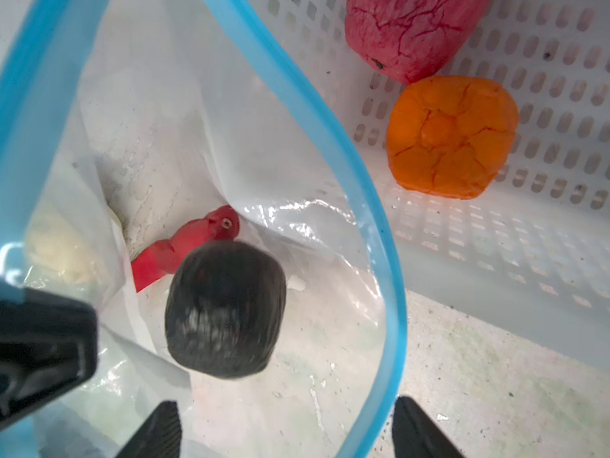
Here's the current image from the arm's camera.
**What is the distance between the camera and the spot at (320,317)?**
Roughly 25.5 centimeters from the viewpoint.

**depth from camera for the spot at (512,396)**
Close to 22.2 centimeters.

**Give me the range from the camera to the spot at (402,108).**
Around 17.2 centimeters.

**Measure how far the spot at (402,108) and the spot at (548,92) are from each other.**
~9.2 centimeters

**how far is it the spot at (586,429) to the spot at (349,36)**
~24.9 centimeters

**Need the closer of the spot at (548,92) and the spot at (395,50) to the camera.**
The spot at (395,50), it seems.

